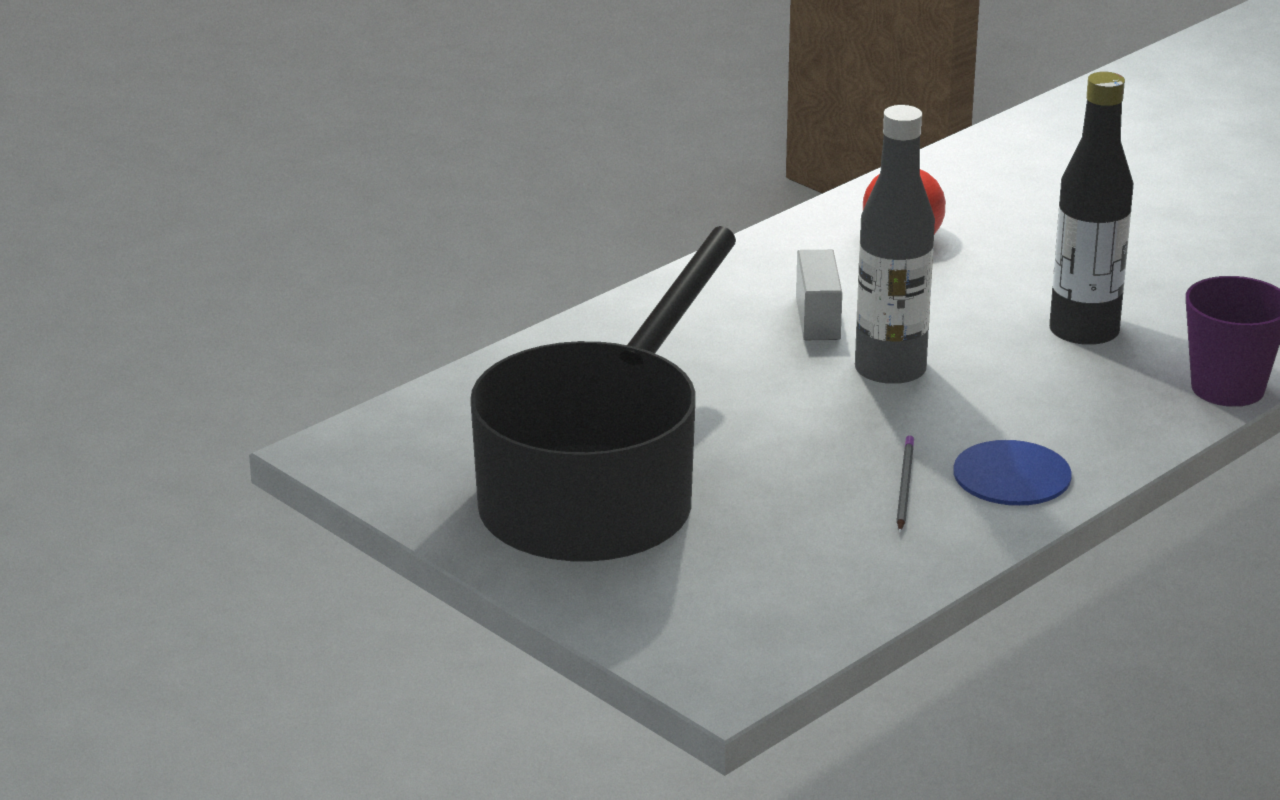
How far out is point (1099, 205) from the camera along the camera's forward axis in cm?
231.1

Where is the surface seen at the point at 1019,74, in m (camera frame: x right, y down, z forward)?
(0.613, -0.526, 4.535)

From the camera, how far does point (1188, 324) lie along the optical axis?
227.7 centimetres

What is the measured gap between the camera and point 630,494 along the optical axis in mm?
2070

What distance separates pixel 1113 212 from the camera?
91.18 inches

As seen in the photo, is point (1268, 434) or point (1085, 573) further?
point (1085, 573)

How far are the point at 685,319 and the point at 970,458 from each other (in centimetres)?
32.4

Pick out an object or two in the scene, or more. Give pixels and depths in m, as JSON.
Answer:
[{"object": "coaster", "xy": [1012, 472], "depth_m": 2.192}]

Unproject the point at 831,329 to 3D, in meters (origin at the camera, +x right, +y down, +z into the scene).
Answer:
(0.162, -0.060, 2.378)

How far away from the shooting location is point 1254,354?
7.394 feet

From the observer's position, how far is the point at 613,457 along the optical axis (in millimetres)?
2047

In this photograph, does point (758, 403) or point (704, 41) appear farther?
point (704, 41)

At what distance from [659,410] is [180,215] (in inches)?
80.84

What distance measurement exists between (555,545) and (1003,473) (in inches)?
14.37

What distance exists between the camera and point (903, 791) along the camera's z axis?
9.623ft

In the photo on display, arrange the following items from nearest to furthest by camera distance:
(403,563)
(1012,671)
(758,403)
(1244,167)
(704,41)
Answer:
1. (403,563)
2. (758,403)
3. (1244,167)
4. (1012,671)
5. (704,41)

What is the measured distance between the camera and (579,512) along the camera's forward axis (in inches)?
81.45

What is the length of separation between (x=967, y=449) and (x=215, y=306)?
185.0 centimetres
